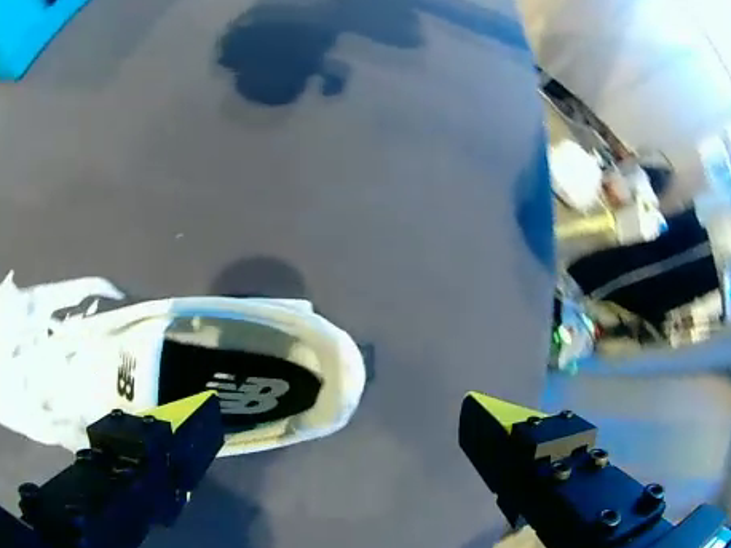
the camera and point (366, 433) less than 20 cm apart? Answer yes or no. no
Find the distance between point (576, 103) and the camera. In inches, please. Around 68.9 in.
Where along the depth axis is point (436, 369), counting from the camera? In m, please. 0.268 m, roughly.
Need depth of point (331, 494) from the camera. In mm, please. 220 mm.
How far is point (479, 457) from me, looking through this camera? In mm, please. Estimated at 88 mm.
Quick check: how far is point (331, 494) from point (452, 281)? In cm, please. Around 20.3 cm, point to point.
